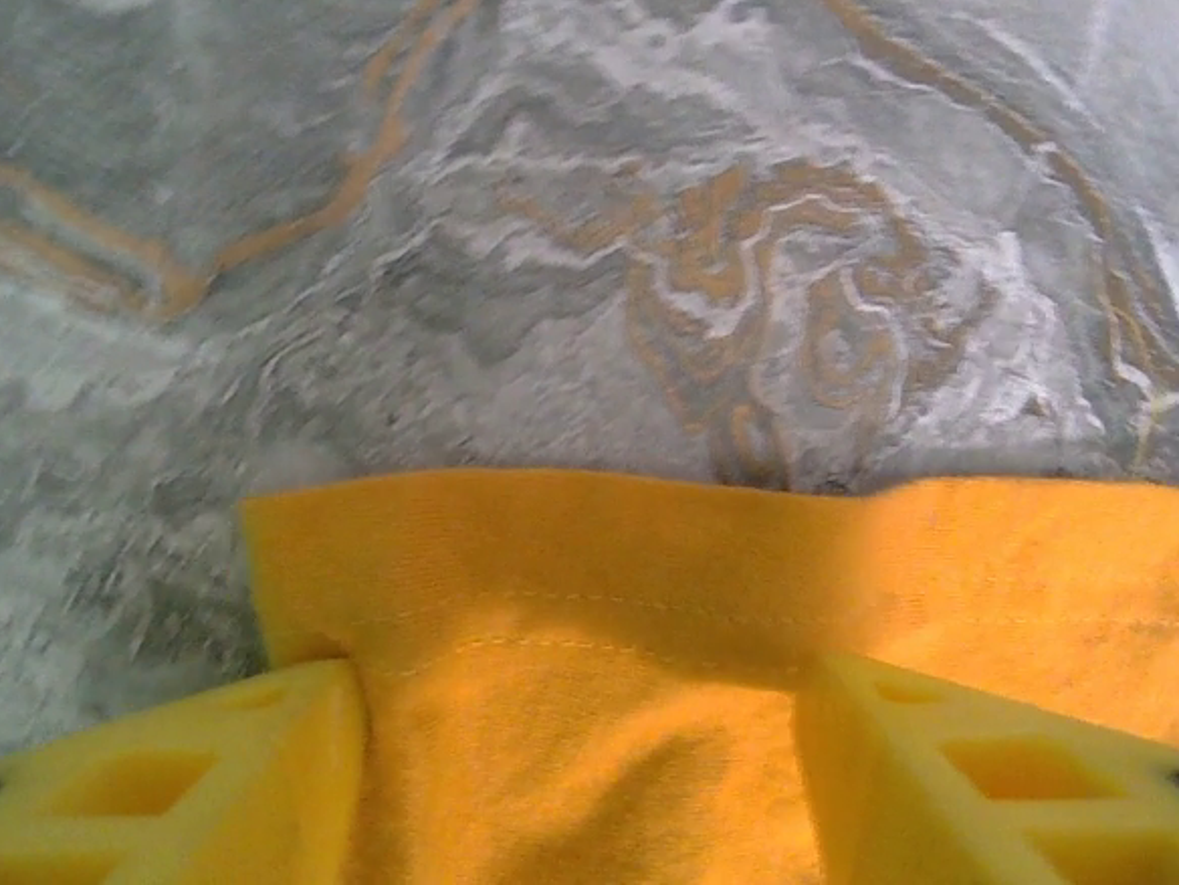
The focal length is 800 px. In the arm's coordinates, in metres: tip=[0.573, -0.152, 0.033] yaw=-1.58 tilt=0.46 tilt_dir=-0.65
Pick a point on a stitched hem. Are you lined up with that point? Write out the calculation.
Stitched hem: pixel (574, 562)
Spot straight below the gripper: (561, 680)
Gap right in the picture ~ 0.002 m
Gap up in the picture ~ 0.015 m
Picture right, in the arm's axes = (cos(yaw), sin(yaw)) = (cos(-1.58), sin(-1.58)) = (-0.009, -1.000)
Picture up, in the arm's axes = (-sin(yaw), cos(yaw)) = (1.000, -0.009)
Move = gap right * picture right + gap up * picture up = 0.002 * (-0.009, -1.000) + 0.015 * (1.000, -0.009) = (0.015, -0.002) m
Goal = tip + move = (0.573, -0.152) + (0.015, -0.002) = (0.588, -0.154) m
Length of the move = sqrt(0.015**2 + (-0.002)**2) = 0.015 m
Lined up (within 0.02 m)? 0.015 < 0.02, so yes
